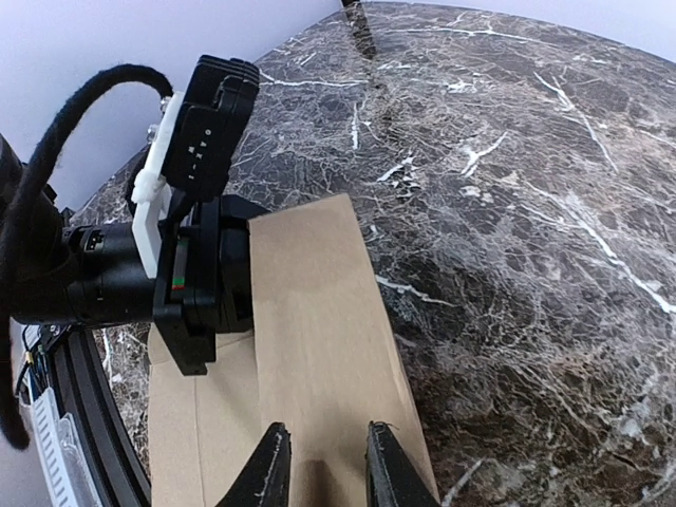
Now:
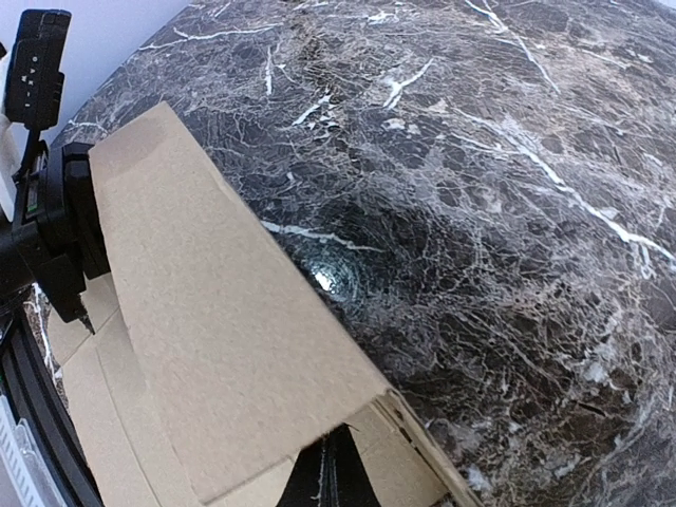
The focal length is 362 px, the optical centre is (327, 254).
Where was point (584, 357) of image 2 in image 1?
[621, 413]
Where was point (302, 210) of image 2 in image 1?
[383, 261]
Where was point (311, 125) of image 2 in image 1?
[394, 183]
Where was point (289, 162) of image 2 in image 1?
[373, 215]
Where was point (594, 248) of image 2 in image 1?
[638, 317]
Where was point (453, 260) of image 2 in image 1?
[515, 319]
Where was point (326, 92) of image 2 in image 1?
[409, 154]
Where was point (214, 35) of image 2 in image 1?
[301, 83]
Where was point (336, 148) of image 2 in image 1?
[417, 208]
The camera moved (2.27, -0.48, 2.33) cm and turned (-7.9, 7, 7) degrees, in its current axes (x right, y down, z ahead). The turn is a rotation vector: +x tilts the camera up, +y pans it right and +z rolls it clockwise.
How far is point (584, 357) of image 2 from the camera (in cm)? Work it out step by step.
Same point in image 1: (621, 413)
Lens distortion: too large to triangulate
Depth ≈ 14.8 cm
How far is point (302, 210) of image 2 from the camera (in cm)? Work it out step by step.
Same point in image 1: (383, 261)
Lens distortion: small
With the camera's turn undone = (383, 261) rotated by (7.9, -7, -7) degrees = (336, 207)
Parallax in x = 336 - 302 = 34 px
Pixels from centre = 336 - 327 = 9 px
Depth = (focal length * move right - pixels from centre * move ahead) / parallax = (362 * 2.27 - 9 * 2.33) / 34 = (821.74 - 20.97) / 34 = 800.77 / 34 = 23.6 cm
